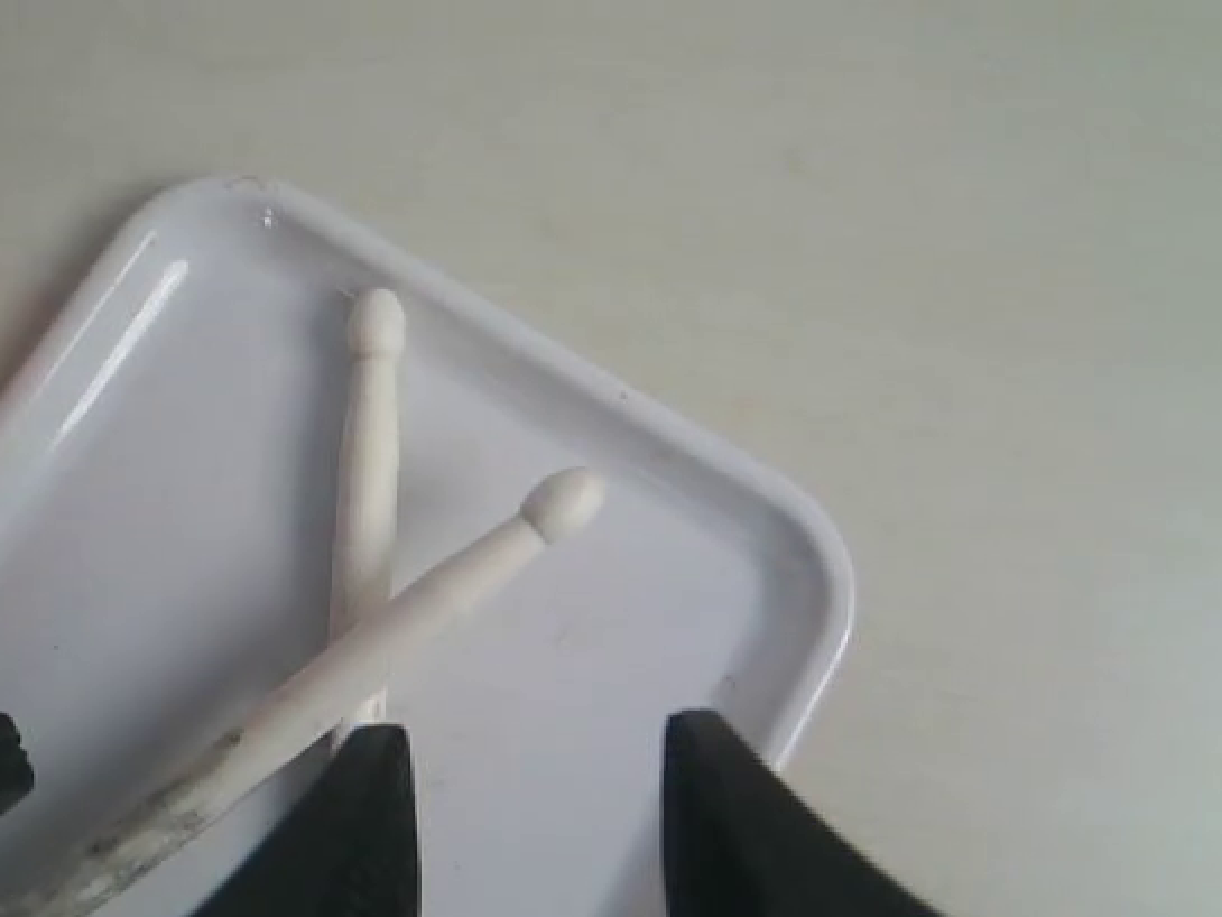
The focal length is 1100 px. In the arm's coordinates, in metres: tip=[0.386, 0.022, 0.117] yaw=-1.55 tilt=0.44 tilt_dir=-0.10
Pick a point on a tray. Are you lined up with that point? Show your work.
Tray: pixel (108, 581)
Going straight down, the gripper lands at: (474, 676)
Offset right in the image ≈ -0.086 m
Offset up in the image ≈ 0.020 m
Image right, in the arm's axes = (cos(yaw), sin(yaw)) = (cos(-1.55), sin(-1.55)) = (0.021, -1.000)
Image up, in the arm's axes = (-sin(yaw), cos(yaw)) = (1.000, 0.021)
Move = offset right * image right + offset up * image up = -0.086 * (0.021, -1.000) + 0.020 * (1.000, 0.021) = (0.018, 0.086) m
New position = tip + move = (0.386, 0.022) + (0.018, 0.086) = (0.404, 0.108) m
Distance to move = sqrt(0.018^2 + 0.086^2) = 0.088 m
Lined up (within 0.02 m)? 0.088 >= 0.02, so no
